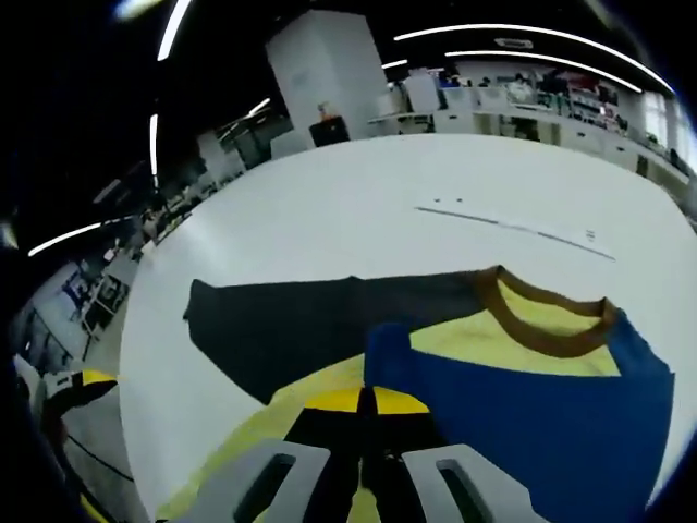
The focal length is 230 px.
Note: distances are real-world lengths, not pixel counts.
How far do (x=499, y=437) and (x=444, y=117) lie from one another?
2.269 meters

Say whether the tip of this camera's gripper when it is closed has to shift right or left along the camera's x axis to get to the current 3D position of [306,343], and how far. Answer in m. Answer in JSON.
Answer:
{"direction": "left", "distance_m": 0.059}

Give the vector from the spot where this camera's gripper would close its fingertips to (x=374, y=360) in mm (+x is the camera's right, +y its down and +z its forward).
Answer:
(-4, -9, 1)

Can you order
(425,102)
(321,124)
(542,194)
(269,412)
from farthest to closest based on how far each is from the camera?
(321,124) → (425,102) → (542,194) → (269,412)

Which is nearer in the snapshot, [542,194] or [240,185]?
[542,194]

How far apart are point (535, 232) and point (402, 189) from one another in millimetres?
237

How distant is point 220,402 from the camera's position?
0.165m

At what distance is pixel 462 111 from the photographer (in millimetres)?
1470

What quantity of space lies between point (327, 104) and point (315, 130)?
356 millimetres

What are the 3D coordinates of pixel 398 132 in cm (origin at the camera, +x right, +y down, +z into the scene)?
(46.1, -185.6, 242.8)

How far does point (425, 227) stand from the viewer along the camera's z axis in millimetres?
274

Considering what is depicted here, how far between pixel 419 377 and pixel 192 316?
325mm

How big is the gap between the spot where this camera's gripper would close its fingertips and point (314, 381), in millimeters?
60

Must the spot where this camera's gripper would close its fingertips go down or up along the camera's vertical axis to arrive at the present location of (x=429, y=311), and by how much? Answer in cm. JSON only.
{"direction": "up", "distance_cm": 3.1}

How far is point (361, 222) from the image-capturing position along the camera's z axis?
1.062ft

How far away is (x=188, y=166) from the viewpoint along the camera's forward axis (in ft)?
11.865

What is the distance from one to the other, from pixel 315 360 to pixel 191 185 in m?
5.675

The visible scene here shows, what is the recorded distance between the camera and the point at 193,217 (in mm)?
966

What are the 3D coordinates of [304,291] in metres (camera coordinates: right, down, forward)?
(-0.062, 0.011, 0.246)

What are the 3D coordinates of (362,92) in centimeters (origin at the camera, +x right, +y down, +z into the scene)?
(1.2, -228.9, 210.7)

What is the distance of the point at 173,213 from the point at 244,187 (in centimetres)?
447.5

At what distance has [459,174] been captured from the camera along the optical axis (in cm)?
37.4

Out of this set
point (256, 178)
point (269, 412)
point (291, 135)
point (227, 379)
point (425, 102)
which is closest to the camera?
point (269, 412)

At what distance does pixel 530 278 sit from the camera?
17.3 centimetres

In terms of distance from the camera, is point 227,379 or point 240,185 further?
point 240,185

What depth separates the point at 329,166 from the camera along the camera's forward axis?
0.665m

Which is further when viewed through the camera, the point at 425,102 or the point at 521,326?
the point at 425,102
